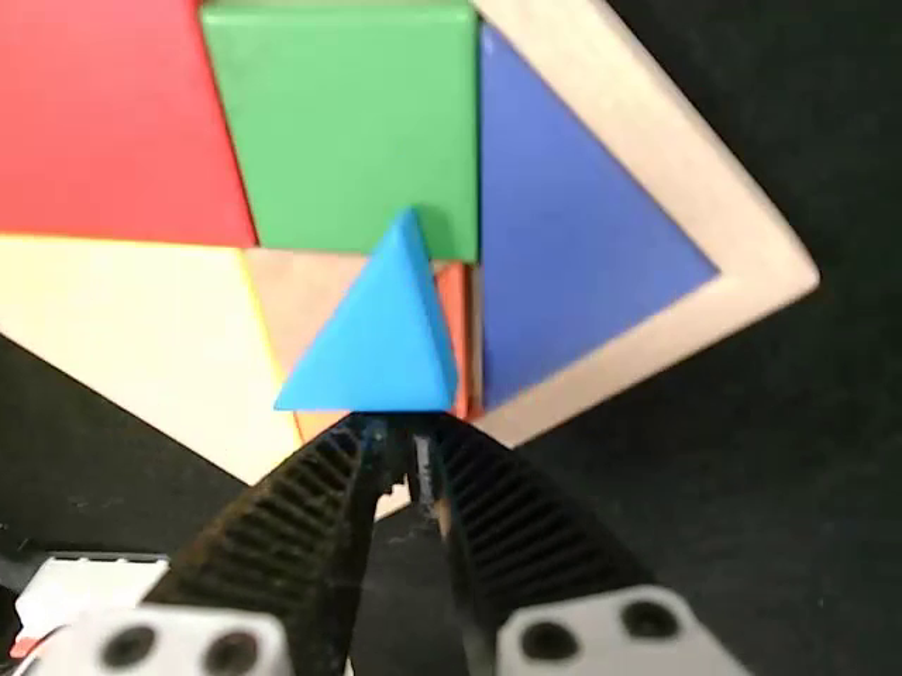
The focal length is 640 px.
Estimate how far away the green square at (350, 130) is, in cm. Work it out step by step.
Physical size ≈ 3.6 cm
Endpoints: (231, 130), (475, 130)
Size in pixels = 475 − 231 = 244 px
Distance from the camera = focal length × physical size ÷ size in pixels = 640 × 3.6 ÷ 244 = 9.4 cm
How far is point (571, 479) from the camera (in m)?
0.14
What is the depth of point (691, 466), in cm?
13.2
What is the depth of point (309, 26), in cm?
8.4
